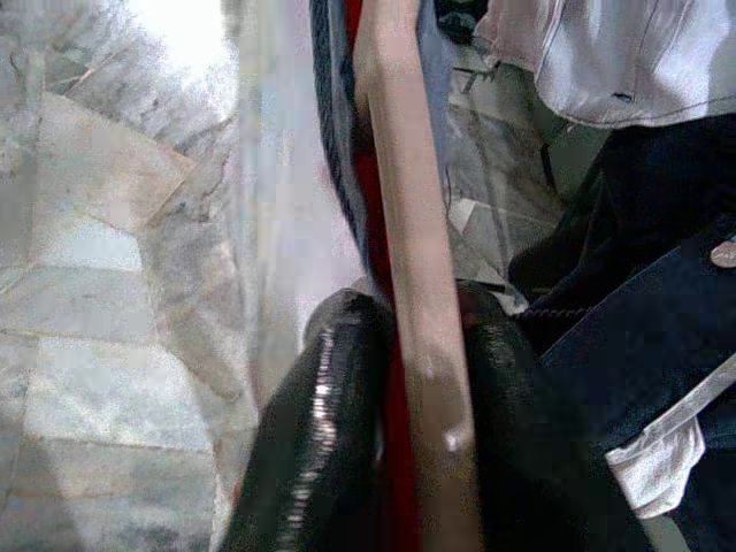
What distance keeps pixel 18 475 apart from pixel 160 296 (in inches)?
12.17

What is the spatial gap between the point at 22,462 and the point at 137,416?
5.73 inches

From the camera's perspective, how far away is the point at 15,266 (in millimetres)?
754

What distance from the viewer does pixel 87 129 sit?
0.914 m

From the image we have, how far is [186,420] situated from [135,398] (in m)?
0.085

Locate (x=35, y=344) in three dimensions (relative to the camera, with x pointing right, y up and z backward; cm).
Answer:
(-50.7, -11.1, -70.7)

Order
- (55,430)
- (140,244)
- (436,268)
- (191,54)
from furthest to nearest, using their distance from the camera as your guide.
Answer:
(191,54) → (140,244) → (55,430) → (436,268)

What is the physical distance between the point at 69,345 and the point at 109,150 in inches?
15.76

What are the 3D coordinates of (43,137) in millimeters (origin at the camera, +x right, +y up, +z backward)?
(-615, 254, -878)

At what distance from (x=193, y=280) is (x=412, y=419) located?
2.706 ft

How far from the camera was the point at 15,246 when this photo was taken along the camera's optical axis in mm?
769

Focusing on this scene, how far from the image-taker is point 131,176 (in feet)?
2.928

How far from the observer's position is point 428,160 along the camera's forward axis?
0.069 meters

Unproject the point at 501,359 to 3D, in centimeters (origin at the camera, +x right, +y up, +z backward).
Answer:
(1.9, -1.2, -6.4)

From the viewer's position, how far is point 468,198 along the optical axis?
1.092m

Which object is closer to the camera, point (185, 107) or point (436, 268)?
point (436, 268)

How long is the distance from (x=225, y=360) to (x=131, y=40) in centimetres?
78.8

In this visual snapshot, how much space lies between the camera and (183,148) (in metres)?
0.955

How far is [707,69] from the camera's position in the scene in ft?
0.768

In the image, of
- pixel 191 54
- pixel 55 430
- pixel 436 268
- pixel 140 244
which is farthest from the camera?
pixel 191 54

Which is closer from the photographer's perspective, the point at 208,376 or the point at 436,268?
the point at 436,268

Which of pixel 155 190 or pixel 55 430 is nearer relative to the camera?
pixel 55 430

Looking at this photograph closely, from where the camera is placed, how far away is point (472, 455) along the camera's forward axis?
0.202 feet
